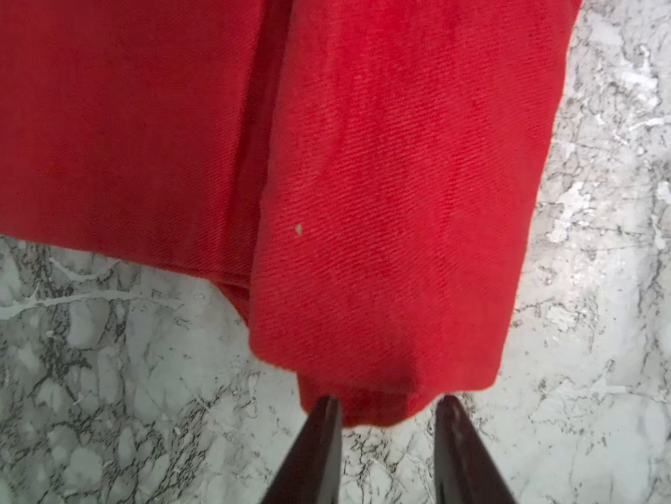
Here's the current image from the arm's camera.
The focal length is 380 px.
### In the gripper's own frame, what is the left/right and up/down move toward the red cloth at pixel (x=384, y=142), in cm? Positive means right and up.
(0.1, 4.9)

### How far away along the pointing direction is the red cloth at pixel (x=384, y=142) from the gripper fingertips, in cm?
4.8

